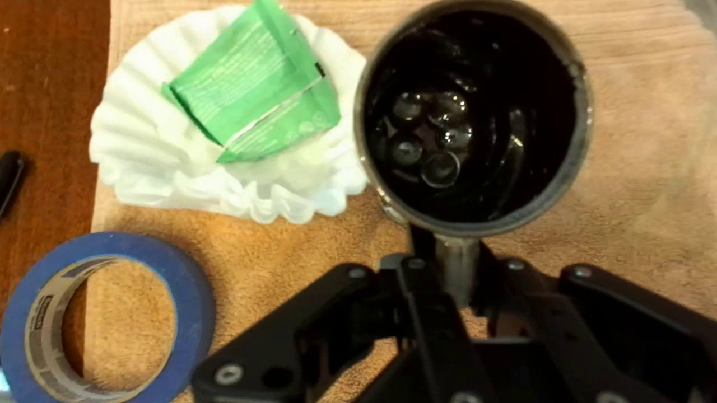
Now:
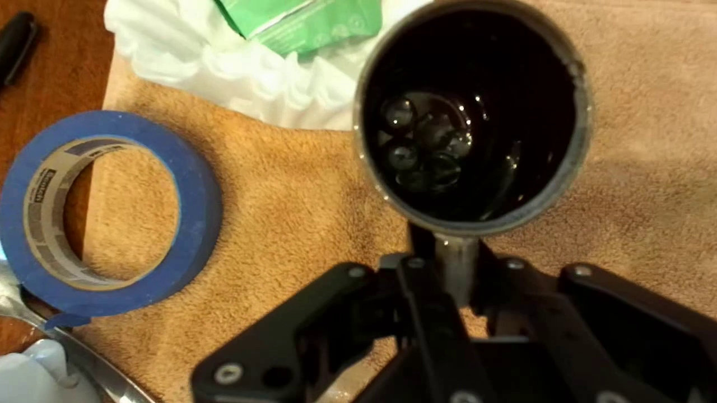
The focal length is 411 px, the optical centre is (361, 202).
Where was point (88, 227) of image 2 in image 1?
[87, 344]
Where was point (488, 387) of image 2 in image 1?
on the gripper
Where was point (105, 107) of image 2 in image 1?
[94, 227]
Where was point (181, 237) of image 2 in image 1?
[180, 341]
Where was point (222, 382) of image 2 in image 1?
on the gripper
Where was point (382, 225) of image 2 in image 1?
hidden
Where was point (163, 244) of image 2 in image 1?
[161, 348]
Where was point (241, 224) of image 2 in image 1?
[234, 316]
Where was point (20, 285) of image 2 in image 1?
out of view
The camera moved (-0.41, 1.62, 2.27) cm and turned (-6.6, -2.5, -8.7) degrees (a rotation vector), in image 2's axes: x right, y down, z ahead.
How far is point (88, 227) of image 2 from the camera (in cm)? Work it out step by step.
Match in image 1: (87, 344)
Lens distortion: small
Without the rotation = (87, 344) rotated by (6.6, 2.5, 8.7) degrees = (105, 251)
Parallax in y = 251 - 227 = 24 px
Pixels from centre = 251 - 202 = 49 px
Depth = (focal length * move down - pixels from centre * move ahead) / parallax = (411 * 1.62 - 49 * 2.27) / 24 = (665.82 - 111.23) / 24 = 554.59 / 24 = 23.1 cm
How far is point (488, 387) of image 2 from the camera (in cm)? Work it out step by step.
Match in image 1: it moves with the camera, so can't triangulate
Depth by eye ~ 7.2 cm
